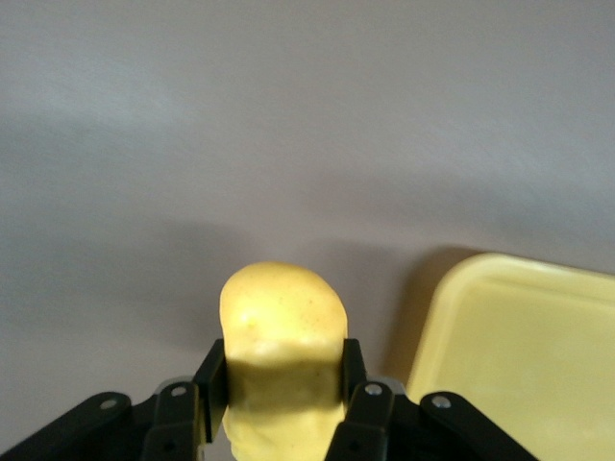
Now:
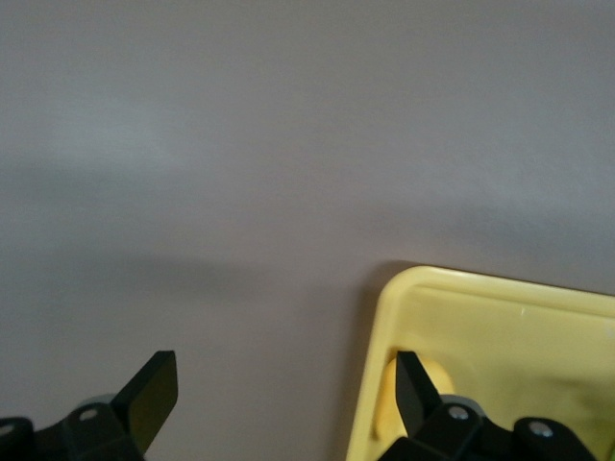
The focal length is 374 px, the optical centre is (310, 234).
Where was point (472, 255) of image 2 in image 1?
[550, 243]
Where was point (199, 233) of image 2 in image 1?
[207, 207]
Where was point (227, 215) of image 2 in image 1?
[243, 184]
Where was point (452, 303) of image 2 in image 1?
[520, 300]
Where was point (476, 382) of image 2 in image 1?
[540, 395]
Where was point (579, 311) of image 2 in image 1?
out of view
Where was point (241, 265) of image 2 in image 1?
[260, 249]
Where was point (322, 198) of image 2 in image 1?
[368, 165]
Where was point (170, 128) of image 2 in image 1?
[170, 65]
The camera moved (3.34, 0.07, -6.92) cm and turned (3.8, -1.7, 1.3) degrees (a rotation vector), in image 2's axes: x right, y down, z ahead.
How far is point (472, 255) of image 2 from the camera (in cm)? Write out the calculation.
In image 1: (550, 243)
Lens distortion: small
Without the rotation = (550, 243) rotated by (-3.8, 1.7, -1.3) degrees = (567, 263)
Disparity in x = 567 - 472 = 95 px
Pixels from centre = 567 - 310 = 257 px
Depth = (focal length * move right - pixels from centre * move ahead) / disparity = (374 * 3.34 - 257 * (-6.92)) / 95 = (1249.16 - (-1778.44)) / 95 = 3027.6 / 95 = 31.9 cm
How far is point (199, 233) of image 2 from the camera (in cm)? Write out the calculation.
In image 1: (207, 207)
Lens distortion: small
Without the rotation = (207, 207) rotated by (-3.8, 1.7, -1.3) degrees = (219, 234)
Disparity in x = 219 - 199 = 20 px
Pixels from centre = 219 - 310 = -91 px
Depth = (focal length * move right - pixels from centre * move ahead) / disparity = (374 * 3.34 - (-91) * (-6.92)) / 20 = (1249.16 - 629.72) / 20 = 619.44 / 20 = 31.0 cm
